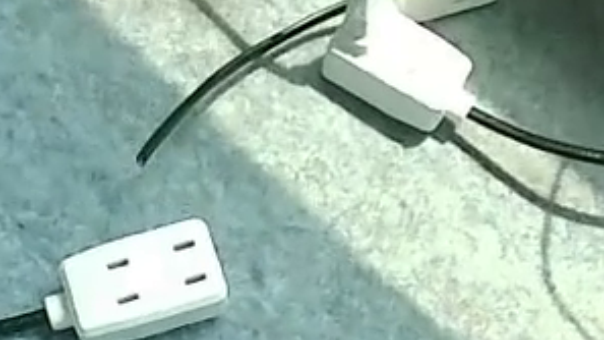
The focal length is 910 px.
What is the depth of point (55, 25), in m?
0.336
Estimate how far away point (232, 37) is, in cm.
34.7
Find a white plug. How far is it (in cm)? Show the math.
Pixel: (147, 284)
Edges: (46, 313), (218, 262)
Apparent span = √((218 - 46)² + (313 - 262)²) = 179 px
Real span ≈ 5.6 cm
Distance from the camera = focal length · real span / apparent span = 910 · 5.6 / 179 = 28.5 cm
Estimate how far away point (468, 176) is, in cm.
34.6
